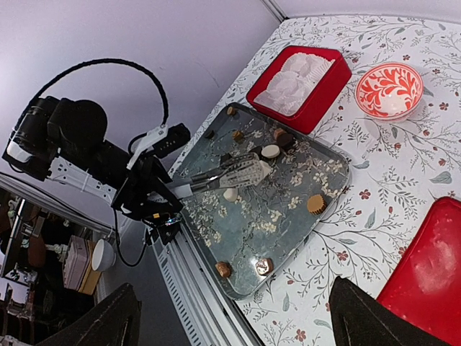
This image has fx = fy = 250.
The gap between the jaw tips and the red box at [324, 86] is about 16.6 inches.
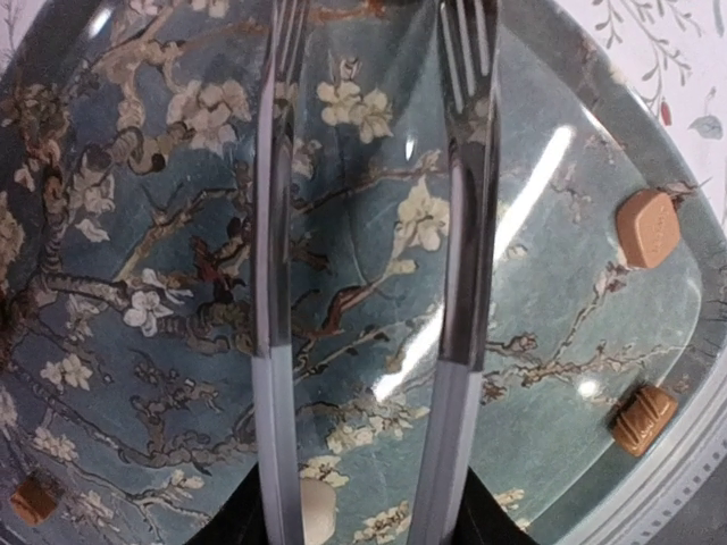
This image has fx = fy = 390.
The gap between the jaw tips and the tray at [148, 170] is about 4.2 inches.
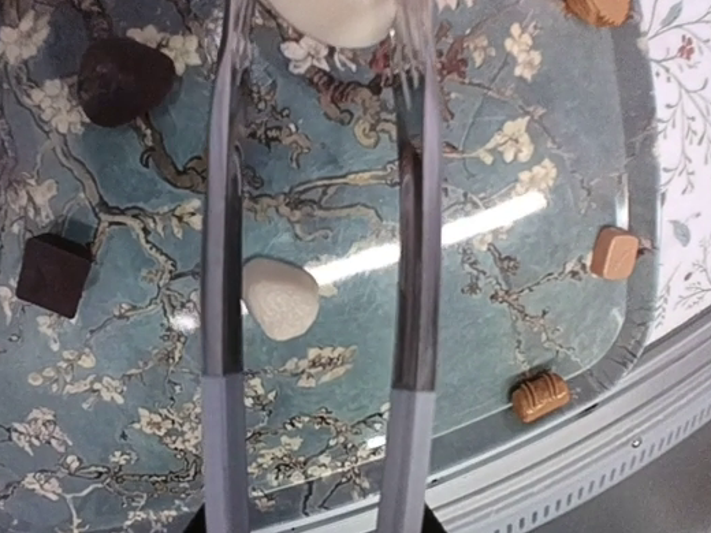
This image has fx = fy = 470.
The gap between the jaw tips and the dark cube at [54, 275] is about 5.0 inches.
